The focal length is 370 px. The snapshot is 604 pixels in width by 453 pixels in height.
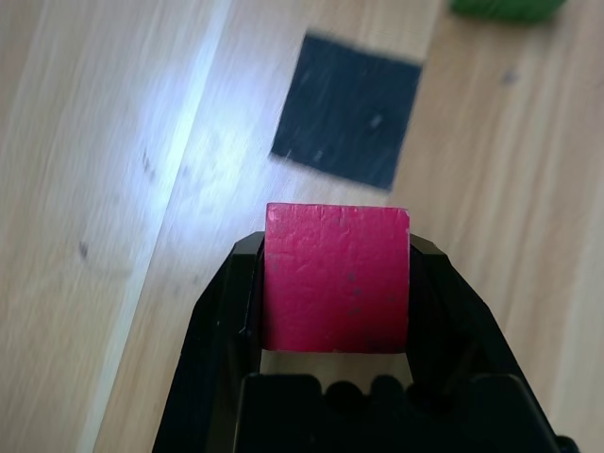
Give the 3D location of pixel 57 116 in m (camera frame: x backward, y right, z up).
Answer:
(-0.142, -0.092, 0.042)

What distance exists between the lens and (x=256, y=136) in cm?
14.3

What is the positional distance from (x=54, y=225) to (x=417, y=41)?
6.15 inches

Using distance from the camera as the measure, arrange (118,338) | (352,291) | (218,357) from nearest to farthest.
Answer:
(218,357), (352,291), (118,338)

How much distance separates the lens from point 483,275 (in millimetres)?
141

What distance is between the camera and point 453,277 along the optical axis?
93 millimetres

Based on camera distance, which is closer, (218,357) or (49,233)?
(218,357)

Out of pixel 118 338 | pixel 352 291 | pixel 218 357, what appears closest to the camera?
pixel 218 357

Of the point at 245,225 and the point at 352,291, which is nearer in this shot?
the point at 352,291

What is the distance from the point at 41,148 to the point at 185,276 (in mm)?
74

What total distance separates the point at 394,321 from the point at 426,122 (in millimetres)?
83

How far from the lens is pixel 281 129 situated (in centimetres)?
14.3

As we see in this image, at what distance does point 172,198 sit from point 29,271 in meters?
0.06

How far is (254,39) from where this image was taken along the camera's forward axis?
0.14m

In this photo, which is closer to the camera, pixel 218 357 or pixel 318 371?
pixel 218 357

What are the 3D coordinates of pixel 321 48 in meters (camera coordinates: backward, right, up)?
(-0.145, 0.009, 0.069)

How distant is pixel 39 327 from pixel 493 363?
0.487 ft

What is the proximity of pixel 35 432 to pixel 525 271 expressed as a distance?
0.19m

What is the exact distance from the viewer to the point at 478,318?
81 millimetres

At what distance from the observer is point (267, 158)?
143 millimetres

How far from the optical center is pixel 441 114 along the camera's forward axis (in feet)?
0.47

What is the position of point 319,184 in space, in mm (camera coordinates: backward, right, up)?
(-142, 8, 15)

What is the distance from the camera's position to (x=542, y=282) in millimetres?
141
